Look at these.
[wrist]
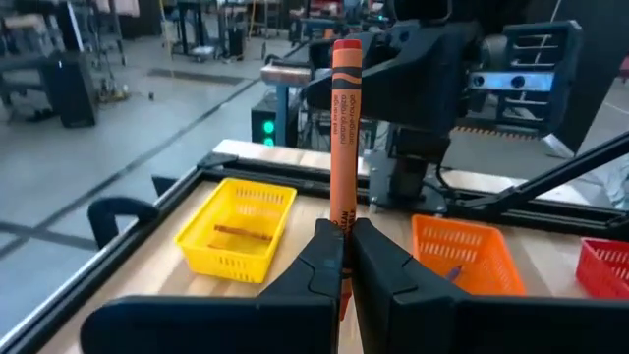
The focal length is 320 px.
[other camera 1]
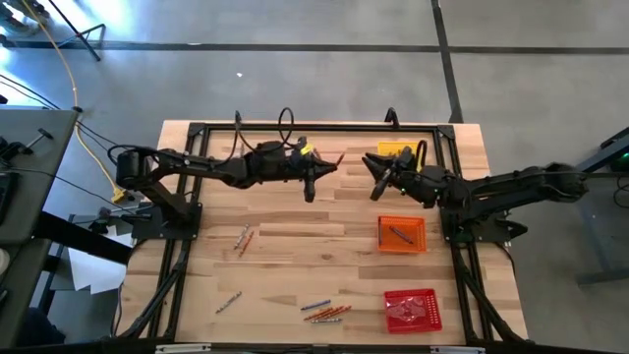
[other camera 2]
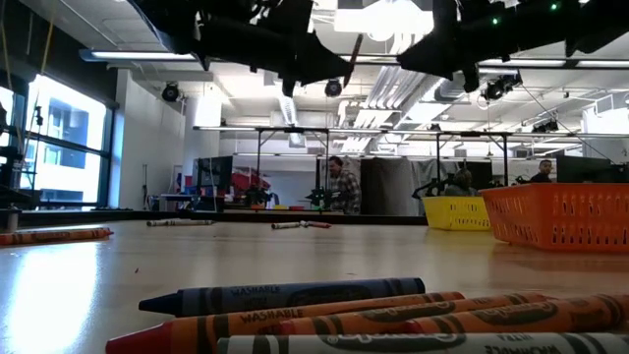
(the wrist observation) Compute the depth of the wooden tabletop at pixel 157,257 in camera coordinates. About 41.0cm
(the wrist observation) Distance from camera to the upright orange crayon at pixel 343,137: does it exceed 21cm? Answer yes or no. No
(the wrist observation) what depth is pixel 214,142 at About 278.0cm
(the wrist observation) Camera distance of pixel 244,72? About 507.4cm
